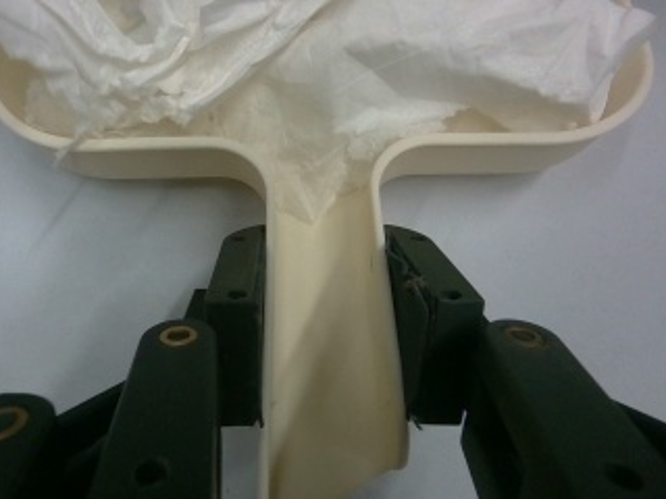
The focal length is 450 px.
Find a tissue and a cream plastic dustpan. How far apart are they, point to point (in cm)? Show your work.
Tissue: pixel (309, 77), depth ≈ 10.4 cm
Cream plastic dustpan: pixel (334, 435), depth ≈ 8.5 cm
Gap in the image plane ≈ 7.5 cm
Depth gap = 10.4 − 8.5 = 1.9 cm
Total distance = √(gap in the image plane² + depth gap²) = √(7.5² + 1.9²) = 7.7 cm
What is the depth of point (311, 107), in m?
0.106
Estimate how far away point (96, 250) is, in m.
0.129
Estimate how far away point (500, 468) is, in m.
0.061
